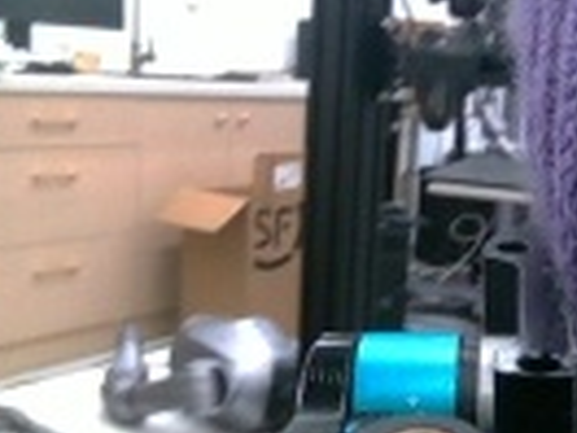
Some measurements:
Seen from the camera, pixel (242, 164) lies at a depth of 3.5 m.
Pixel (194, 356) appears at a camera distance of 2.5 m.
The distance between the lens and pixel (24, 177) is 2.9 m.
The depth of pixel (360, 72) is 1.3 m.
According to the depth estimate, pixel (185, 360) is 2.5 m from the camera.
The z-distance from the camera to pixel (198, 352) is 2.5 m.
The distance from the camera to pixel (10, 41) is 3.3 m.
